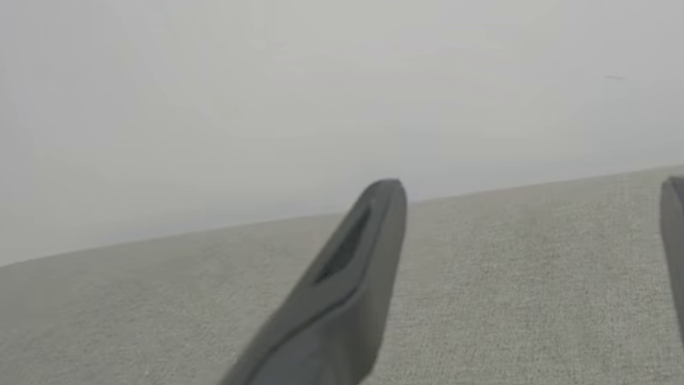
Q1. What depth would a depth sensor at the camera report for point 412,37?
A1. approximately 24.3 in

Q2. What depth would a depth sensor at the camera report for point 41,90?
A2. approximately 31.3 in

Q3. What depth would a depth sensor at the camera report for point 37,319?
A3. approximately 22.6 in

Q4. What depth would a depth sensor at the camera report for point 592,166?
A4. approximately 24.8 in

